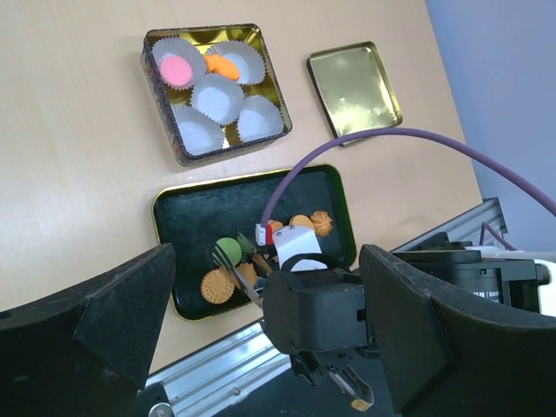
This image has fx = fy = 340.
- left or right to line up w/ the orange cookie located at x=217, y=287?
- left
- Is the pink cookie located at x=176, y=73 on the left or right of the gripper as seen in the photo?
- left
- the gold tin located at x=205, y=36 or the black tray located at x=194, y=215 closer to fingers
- the black tray
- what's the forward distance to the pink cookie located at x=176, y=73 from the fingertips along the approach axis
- 36.6 centimeters
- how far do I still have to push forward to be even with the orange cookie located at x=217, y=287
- 13.6 centimeters
